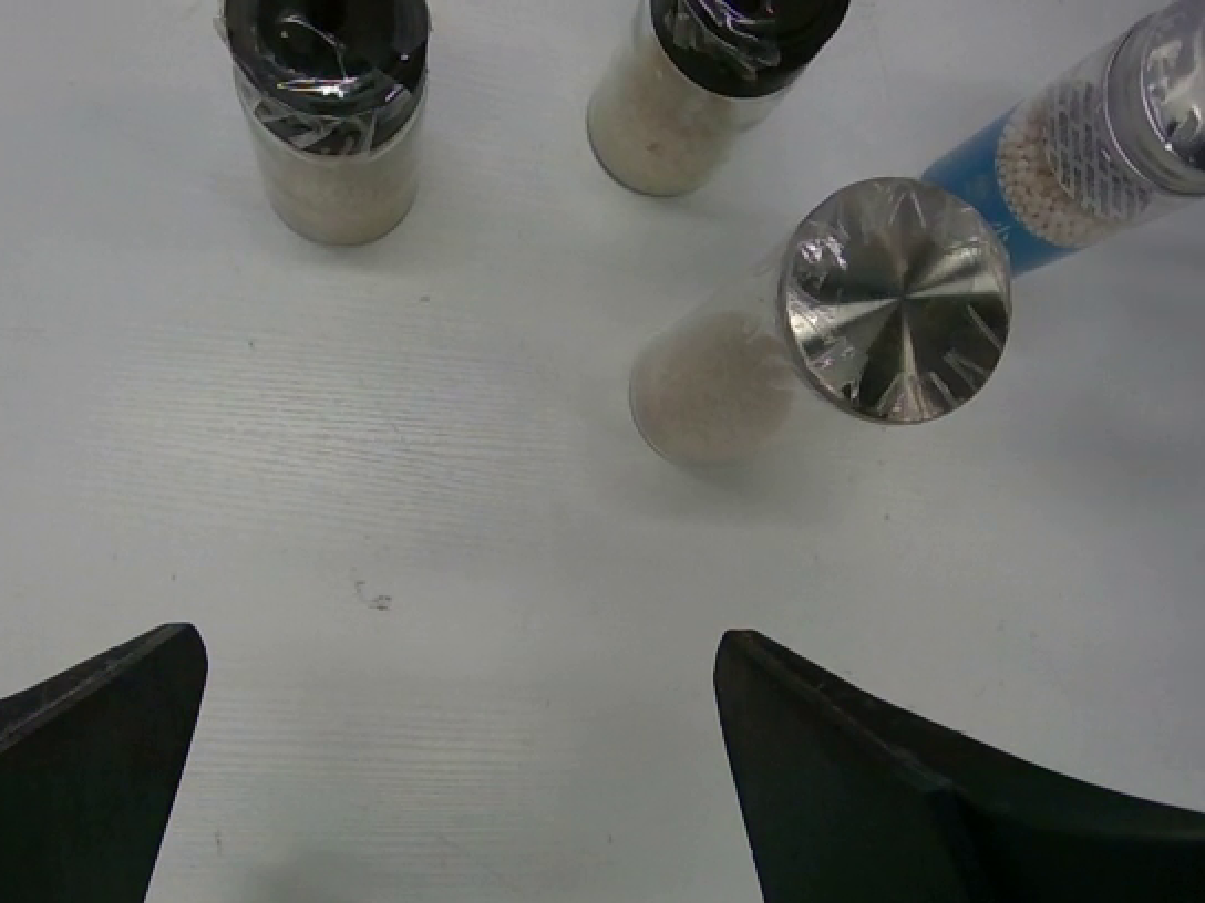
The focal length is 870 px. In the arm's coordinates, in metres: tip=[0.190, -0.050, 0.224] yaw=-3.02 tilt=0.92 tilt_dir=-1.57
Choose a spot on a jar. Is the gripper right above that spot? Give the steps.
Jar: at (331, 71)
Going straight down, the gripper lands at: (400, 600)
Offset right in the picture ≈ -0.026 m
Offset up in the picture ≈ 0.158 m
Picture right, in the arm's axes = (cos(yaw), sin(yaw)) = (cos(-3.02), sin(-3.02)) = (-0.993, -0.121)
Picture up, in the arm's axes = (-sin(yaw), cos(yaw)) = (0.121, -0.993)
Move = offset right × picture right + offset up × picture up = -0.026 × (-0.993, -0.121) + 0.158 × (0.121, -0.993) = (0.045, -0.154) m
Goal = tip + move = (0.190, -0.050) + (0.045, -0.154) = (0.235, -0.204) m
Distance to move = √(0.045² + (-0.154)²) = 0.160 m
Lined up (within 0.02 m)? 0.160 ≥ 0.02, so no
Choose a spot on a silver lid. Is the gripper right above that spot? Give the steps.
Silver lid: at (895, 271)
Going straight down, the gripper lands at: (400, 600)
Offset right in the picture ≈ 0.124 m
Offset up in the picture ≈ 0.093 m
Picture right, in the arm's axes = (cos(yaw), sin(yaw)) = (cos(-3.02), sin(-3.02)) = (-0.993, -0.121)
Picture up, in the arm's axes = (-sin(yaw), cos(yaw)) = (0.121, -0.993)
Move = offset right × picture right + offset up × picture up = 0.124 × (-0.993, -0.121) + 0.093 × (0.121, -0.993) = (-0.112, -0.107) m
Goal = tip + move = (0.190, -0.050) + (-0.112, -0.107) = (0.078, -0.157) m
Distance to move = √((-0.112)² + (-0.107)²) = 0.155 m
Lined up (within 0.02 m)? 0.155 ≥ 0.02, so no
